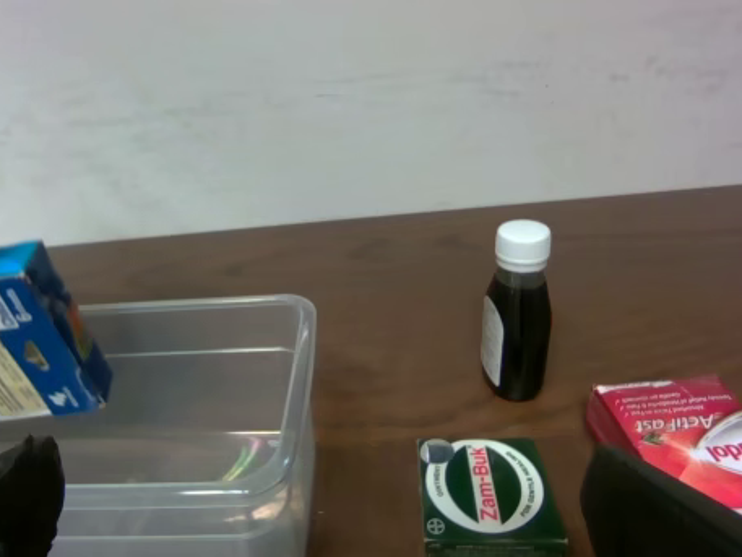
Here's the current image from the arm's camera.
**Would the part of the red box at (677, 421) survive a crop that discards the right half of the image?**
No

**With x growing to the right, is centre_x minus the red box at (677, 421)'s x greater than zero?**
No

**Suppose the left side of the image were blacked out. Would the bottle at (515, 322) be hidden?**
No

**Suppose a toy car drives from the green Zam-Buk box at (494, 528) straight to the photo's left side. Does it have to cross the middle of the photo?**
Yes

